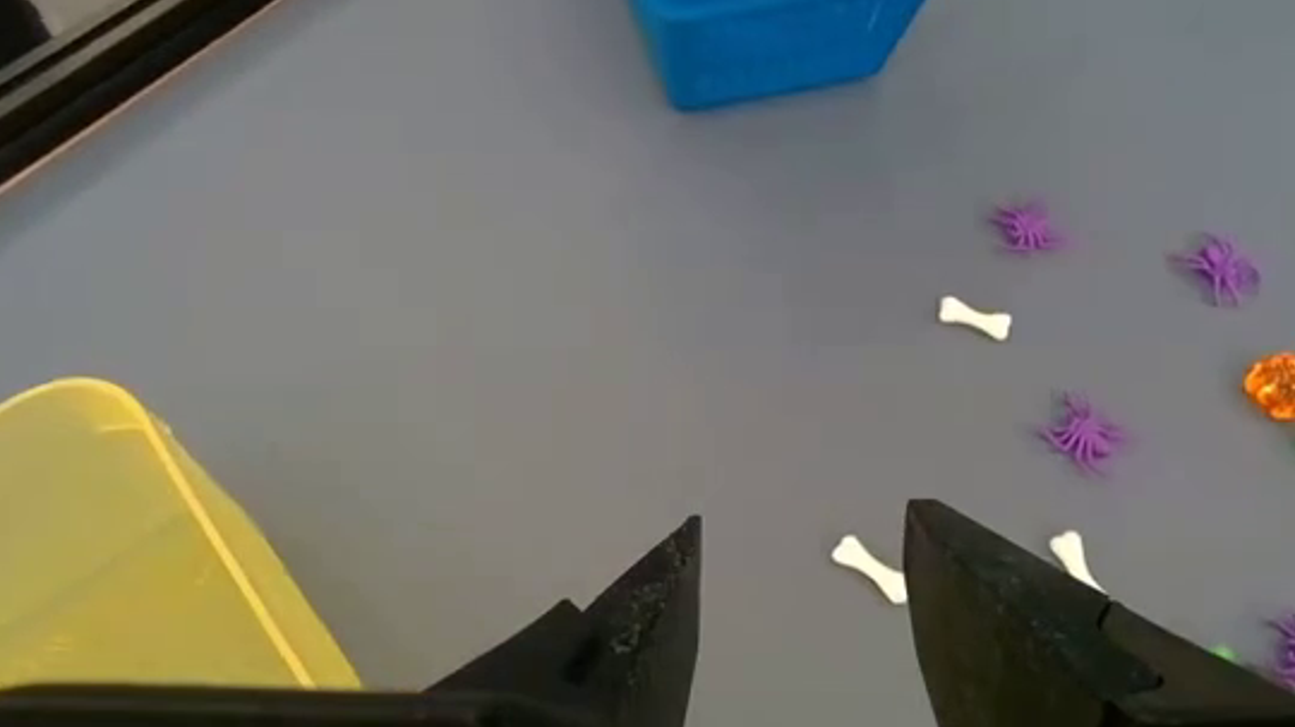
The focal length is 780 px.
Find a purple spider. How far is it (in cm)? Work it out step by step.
Pixel: (1085, 437)
Opposite edges: (1062, 417), (1109, 455)
Apparent span = √((1109 − 1062)² + (455 − 417)²) = 60 px
Physical span ≈ 1.9 cm
Depth = focal length × physical span ÷ apparent span = 780 × 1.9 ÷ 60 = 24.7 cm
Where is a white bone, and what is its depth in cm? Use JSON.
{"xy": [852, 557], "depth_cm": 23.3}
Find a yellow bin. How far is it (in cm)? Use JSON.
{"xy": [116, 581], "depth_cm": 21.7}
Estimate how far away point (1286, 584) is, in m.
0.241
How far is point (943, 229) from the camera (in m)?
0.293
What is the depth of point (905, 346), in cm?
27.0
